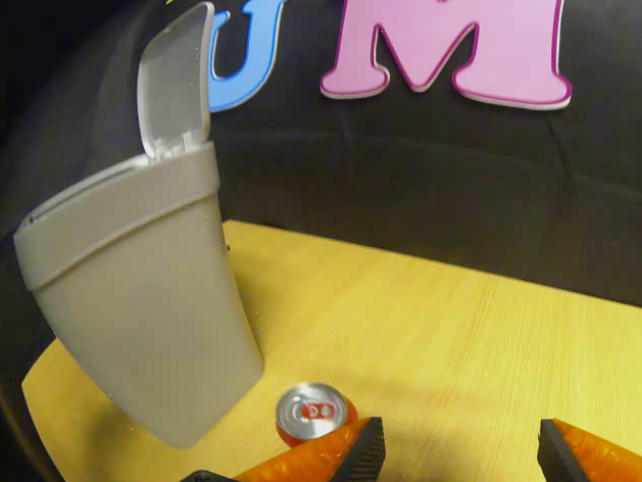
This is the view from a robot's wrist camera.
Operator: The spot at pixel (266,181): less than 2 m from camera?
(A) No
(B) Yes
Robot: (B)
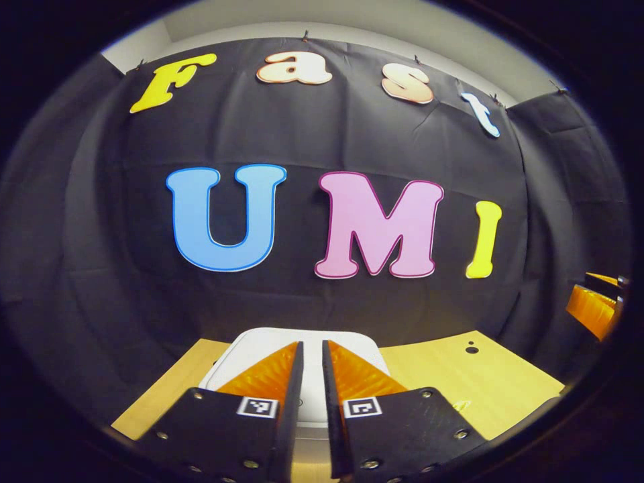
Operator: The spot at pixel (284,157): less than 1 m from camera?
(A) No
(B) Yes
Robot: (B)
